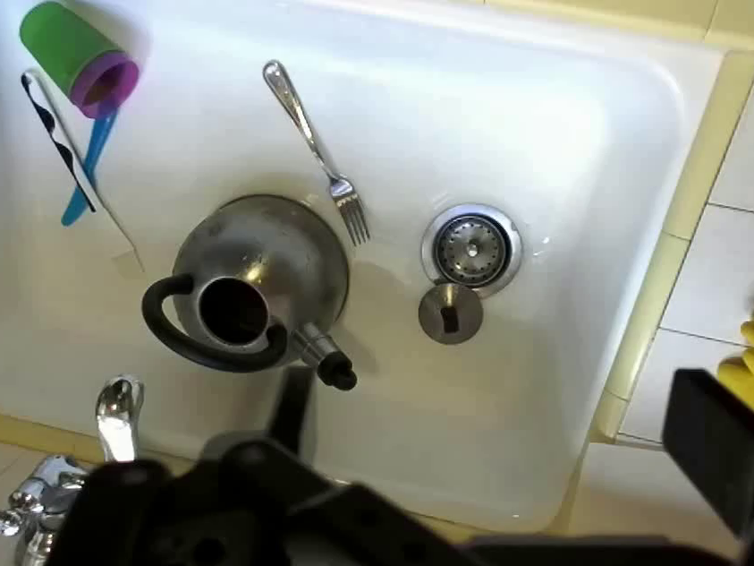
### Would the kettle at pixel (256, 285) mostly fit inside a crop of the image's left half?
Yes.

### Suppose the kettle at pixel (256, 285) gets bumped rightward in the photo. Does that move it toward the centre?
Yes.

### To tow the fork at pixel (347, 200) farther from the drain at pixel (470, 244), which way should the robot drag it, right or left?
Left.

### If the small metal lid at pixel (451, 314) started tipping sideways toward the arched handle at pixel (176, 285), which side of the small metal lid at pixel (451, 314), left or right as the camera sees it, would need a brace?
Left.

